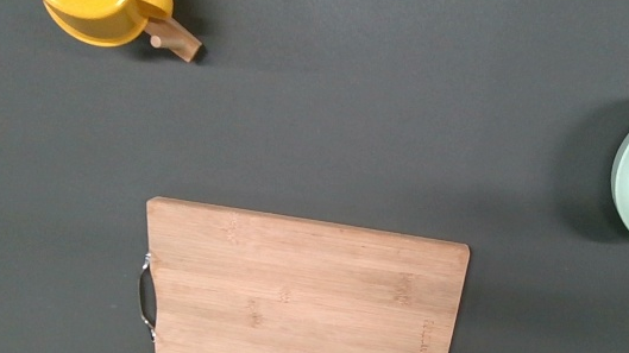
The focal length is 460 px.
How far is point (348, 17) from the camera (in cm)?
40.1
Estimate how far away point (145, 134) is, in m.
0.46
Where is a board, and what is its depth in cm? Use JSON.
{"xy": [299, 313], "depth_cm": 49.2}
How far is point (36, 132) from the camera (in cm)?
46.6
